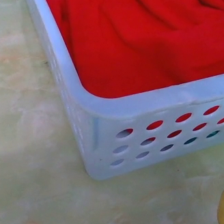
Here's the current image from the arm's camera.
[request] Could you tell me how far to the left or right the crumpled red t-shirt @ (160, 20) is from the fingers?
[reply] 6 cm to the right
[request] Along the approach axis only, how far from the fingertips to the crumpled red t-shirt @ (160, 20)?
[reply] 15 cm
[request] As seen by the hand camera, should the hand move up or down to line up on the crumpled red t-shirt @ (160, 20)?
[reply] up
